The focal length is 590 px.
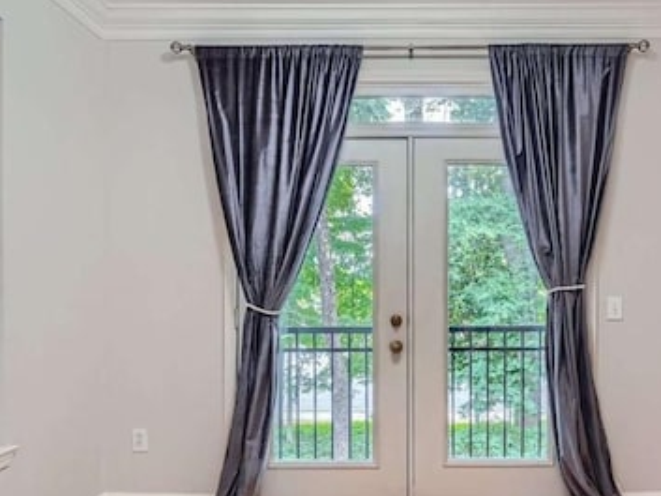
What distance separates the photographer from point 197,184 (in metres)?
3.20

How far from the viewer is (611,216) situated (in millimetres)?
2886

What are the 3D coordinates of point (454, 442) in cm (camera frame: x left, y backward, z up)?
(-66, -298, -103)

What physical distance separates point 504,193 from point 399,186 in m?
0.55

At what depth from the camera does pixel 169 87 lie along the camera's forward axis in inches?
128

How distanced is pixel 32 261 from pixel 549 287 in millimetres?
2364

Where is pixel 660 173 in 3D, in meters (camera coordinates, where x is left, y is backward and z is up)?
(-1.71, -2.87, 0.39)

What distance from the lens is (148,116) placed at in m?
3.27

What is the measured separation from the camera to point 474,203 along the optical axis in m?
3.06

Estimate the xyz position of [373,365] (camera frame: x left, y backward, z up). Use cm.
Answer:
(-24, -307, -63)

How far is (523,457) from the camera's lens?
115 inches

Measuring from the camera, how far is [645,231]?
2858 mm

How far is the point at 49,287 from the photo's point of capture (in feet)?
9.26

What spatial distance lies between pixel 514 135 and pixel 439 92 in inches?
18.0

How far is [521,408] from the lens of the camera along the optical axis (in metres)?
2.95

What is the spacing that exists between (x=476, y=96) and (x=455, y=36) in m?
0.31

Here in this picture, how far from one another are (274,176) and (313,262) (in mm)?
480

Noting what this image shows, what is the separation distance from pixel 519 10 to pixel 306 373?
2139 mm
